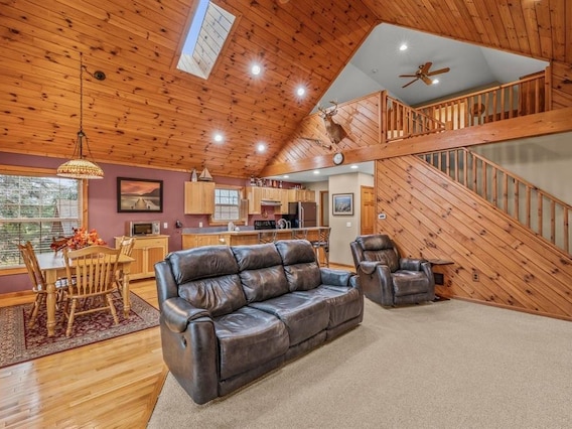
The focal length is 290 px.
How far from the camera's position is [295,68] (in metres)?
5.61

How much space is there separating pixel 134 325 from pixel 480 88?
29.4 ft

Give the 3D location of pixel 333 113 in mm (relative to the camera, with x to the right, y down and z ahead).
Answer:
(1058, -2218, 6205)

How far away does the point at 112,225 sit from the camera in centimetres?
609

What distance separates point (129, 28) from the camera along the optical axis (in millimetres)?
3982

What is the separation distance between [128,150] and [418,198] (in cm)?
576

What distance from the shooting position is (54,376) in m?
2.57

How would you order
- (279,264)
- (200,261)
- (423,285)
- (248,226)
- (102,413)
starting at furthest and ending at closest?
(248,226)
(423,285)
(279,264)
(200,261)
(102,413)

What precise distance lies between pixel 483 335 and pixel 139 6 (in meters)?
5.83

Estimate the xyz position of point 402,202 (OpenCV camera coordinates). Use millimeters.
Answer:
(2160, -215, 5187)

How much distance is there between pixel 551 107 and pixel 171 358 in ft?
18.1

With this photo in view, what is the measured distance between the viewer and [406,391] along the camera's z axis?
2.16 m

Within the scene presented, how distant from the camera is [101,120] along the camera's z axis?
16.8 feet

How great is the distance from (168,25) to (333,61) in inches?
126

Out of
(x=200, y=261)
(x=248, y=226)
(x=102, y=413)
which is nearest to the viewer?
(x=102, y=413)

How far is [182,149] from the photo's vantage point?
6.47 m

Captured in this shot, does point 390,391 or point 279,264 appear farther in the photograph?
point 279,264

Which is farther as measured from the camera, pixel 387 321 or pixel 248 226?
pixel 248 226

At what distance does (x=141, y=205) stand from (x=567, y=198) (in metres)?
8.15

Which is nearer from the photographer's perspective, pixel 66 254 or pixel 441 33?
pixel 66 254

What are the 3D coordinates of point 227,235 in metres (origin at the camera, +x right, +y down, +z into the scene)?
(-1.35, 0.48, 6.67)

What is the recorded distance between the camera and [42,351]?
300 cm

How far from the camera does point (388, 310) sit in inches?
157
